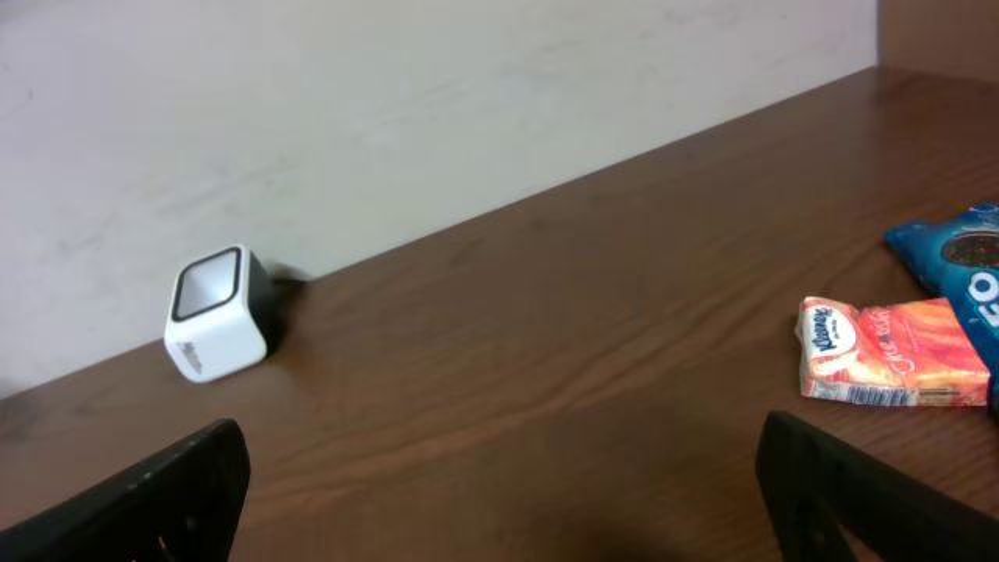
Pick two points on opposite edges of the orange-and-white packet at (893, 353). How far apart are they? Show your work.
Physical span ≈ 5.1 cm
Edges: (892, 405), (894, 306)
Span in pixels = sqrt((894 - 892)^2 + (405 - 306)^2) = 99 px
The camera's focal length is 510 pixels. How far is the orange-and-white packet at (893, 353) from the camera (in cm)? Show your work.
Distance = focal length * physical span / span in pixels = 510 * 5.1 / 99 = 26.3 cm
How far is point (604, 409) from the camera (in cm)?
31.3
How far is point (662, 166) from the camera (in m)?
0.571
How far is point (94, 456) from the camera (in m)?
0.458
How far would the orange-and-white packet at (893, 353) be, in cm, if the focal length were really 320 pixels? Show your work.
Distance = focal length * physical span / span in pixels = 320 * 5.1 / 99 = 16.5 cm
